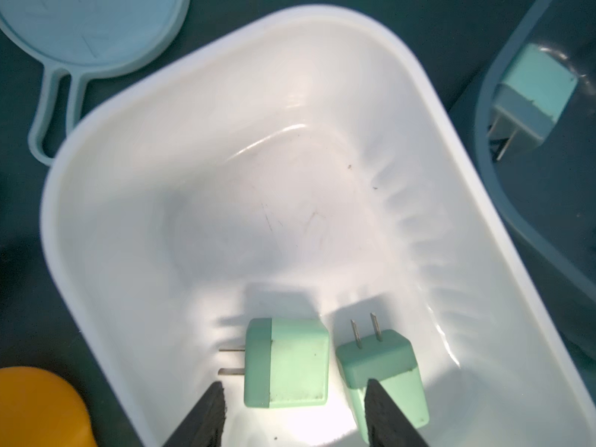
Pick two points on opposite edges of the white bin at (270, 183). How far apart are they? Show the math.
Actual size ≈ 15.9 cm
Opposite edges: (115, 392), (490, 202)
Size in the image = sqrt((490 - 115)^2 + (392 - 202)^2) = 420 px
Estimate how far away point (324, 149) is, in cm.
15.7
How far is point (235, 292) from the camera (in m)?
0.154
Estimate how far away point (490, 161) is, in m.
0.100
